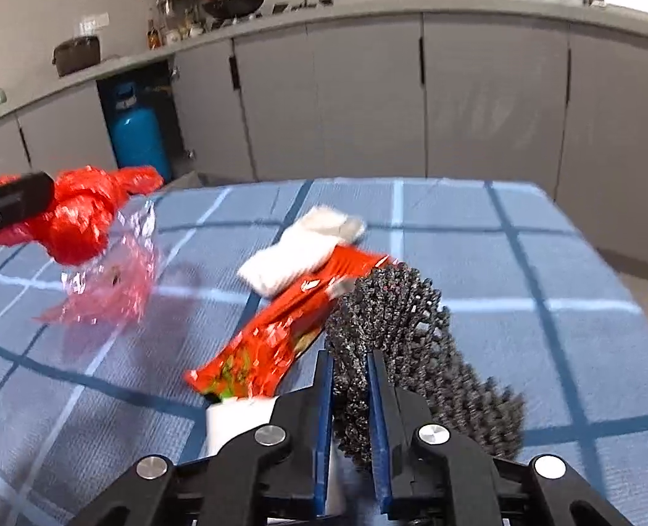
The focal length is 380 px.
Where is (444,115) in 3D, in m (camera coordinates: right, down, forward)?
(0.362, -0.453, 1.062)

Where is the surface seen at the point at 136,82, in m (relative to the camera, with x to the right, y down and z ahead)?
(-0.986, -0.937, 1.644)

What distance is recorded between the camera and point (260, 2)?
1.546 meters

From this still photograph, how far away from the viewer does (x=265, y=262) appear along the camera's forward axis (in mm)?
298

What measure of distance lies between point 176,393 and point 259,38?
143.9 centimetres

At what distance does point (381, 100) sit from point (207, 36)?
2.902ft

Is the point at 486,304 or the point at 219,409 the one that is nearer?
the point at 219,409

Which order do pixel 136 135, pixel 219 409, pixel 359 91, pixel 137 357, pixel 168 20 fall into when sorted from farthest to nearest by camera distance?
pixel 168 20
pixel 136 135
pixel 359 91
pixel 137 357
pixel 219 409

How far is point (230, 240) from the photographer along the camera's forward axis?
36.4 cm

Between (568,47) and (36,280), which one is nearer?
(36,280)

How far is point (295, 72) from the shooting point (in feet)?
4.212

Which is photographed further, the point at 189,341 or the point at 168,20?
the point at 168,20

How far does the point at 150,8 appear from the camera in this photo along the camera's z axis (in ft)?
5.949

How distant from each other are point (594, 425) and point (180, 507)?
0.662 feet

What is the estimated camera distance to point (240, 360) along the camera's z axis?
22.0 centimetres

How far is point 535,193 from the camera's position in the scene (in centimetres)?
38.8

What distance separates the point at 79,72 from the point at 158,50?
0.436 meters

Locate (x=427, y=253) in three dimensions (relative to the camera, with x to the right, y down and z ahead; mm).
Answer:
(87, -8, 312)

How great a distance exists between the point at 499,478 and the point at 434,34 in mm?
1157

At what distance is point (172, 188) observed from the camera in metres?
1.892

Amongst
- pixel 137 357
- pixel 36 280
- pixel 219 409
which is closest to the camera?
pixel 219 409

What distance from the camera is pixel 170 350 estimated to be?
250mm

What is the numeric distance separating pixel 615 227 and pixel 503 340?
1.019 meters
